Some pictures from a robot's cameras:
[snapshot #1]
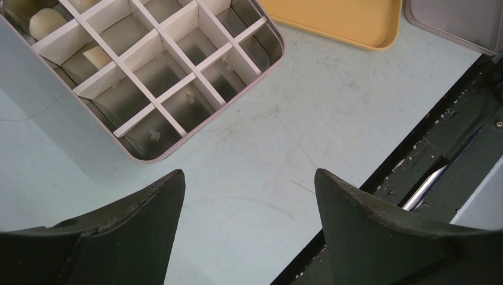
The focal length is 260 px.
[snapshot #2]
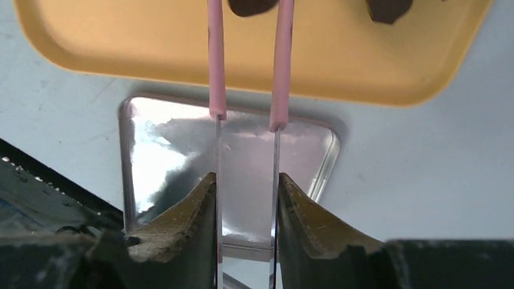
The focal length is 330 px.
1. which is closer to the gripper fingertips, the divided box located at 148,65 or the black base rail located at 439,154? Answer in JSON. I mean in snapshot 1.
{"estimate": "divided box"}
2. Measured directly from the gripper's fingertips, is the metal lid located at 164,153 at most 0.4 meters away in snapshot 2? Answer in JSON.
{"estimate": true}
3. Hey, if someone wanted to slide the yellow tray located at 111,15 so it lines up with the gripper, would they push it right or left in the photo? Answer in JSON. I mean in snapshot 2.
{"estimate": "right"}
